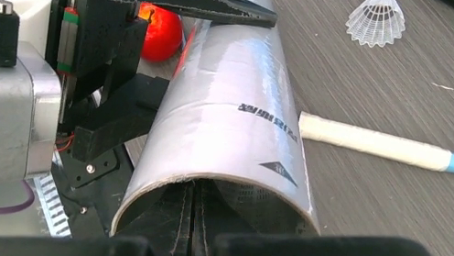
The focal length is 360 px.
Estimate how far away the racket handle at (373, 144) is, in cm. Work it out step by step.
Physical size ≈ 2.5 cm
Edges: (371, 153), (377, 131)
Apparent size = √((377 - 371)² + (153 - 131)²) = 23 px
Depth = focal length · physical size / apparent size = 360 · 2.5 / 23 = 39.1 cm
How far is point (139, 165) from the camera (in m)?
0.12
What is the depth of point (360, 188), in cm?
39.9
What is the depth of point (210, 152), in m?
0.10
